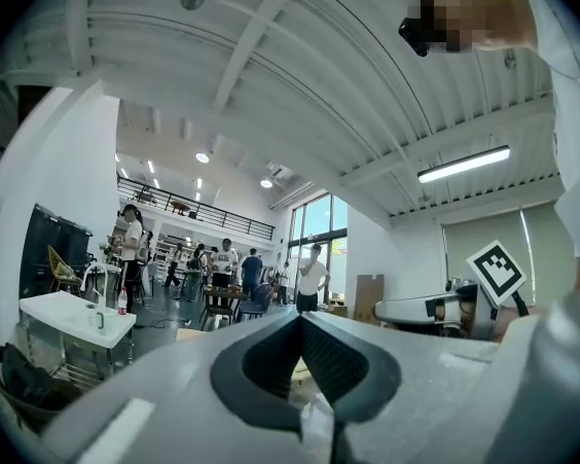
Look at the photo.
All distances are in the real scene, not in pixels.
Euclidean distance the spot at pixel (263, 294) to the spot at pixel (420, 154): 2.9 m
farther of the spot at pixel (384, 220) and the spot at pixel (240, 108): The spot at pixel (384, 220)
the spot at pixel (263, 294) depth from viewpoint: 2.5 m
